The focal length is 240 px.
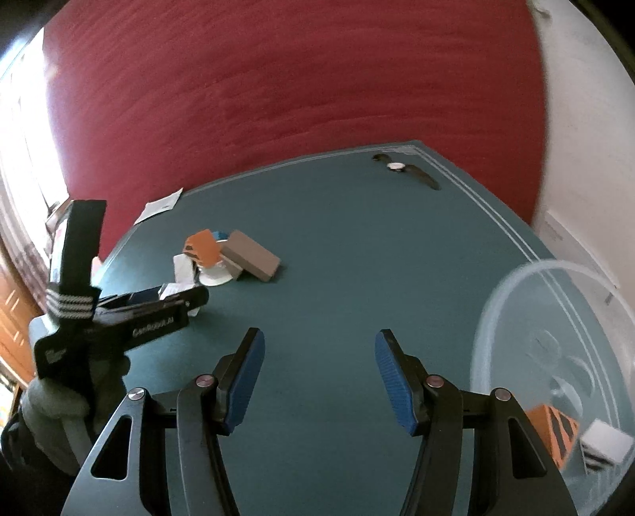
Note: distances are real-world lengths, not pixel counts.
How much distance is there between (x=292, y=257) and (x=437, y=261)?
0.156 meters

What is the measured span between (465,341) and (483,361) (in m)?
0.048

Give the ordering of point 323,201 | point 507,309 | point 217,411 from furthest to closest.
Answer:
point 323,201
point 507,309
point 217,411

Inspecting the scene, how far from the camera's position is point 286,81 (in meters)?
0.429

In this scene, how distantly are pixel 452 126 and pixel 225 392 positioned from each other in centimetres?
69.1

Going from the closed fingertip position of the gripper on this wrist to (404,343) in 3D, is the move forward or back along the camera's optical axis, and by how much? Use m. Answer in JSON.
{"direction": "forward", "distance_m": 0.043}

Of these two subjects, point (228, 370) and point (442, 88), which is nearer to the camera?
point (228, 370)

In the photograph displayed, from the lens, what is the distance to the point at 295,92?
449 mm

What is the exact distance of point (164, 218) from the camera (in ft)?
1.569

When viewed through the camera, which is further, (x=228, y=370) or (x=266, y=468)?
(x=266, y=468)

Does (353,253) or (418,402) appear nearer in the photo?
(418,402)

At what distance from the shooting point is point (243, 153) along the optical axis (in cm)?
53.9

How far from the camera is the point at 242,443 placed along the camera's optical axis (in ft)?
0.439

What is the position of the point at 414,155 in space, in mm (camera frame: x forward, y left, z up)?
(447, -201, 242)

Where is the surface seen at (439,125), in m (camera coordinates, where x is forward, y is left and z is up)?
(0.485, -0.305, 0.365)

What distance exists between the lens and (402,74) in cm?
40.8

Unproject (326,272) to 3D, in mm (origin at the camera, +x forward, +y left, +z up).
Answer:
(247, -8, -1)

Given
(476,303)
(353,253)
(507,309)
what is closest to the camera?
(507,309)

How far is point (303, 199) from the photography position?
378mm

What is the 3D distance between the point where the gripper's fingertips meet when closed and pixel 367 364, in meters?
0.060

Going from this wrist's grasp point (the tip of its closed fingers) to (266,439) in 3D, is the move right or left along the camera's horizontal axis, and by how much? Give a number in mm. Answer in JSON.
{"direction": "left", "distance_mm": 36}

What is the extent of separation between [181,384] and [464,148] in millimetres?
751

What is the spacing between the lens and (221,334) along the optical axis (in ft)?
0.694

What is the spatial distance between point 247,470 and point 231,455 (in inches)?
0.69

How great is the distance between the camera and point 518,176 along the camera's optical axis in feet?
1.799

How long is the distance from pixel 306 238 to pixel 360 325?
5.59 inches

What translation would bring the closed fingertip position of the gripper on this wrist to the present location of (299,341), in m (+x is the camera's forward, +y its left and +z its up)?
(0.063, 0.016, -0.020)
